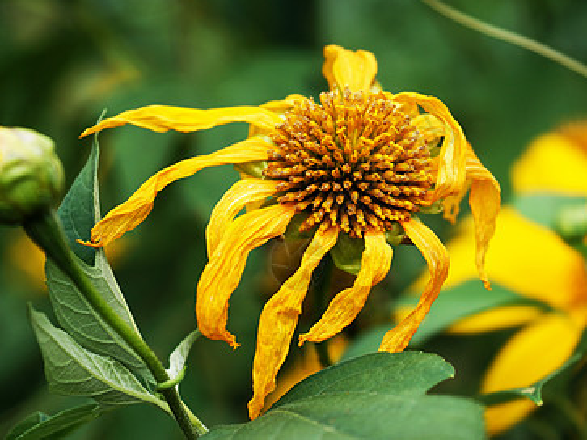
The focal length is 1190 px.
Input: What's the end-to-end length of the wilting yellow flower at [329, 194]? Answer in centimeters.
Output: 7.2
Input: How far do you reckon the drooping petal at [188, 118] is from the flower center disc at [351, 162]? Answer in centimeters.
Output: 3.1
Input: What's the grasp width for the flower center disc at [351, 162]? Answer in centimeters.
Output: 3.1
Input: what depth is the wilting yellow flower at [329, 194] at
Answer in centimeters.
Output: 22.0
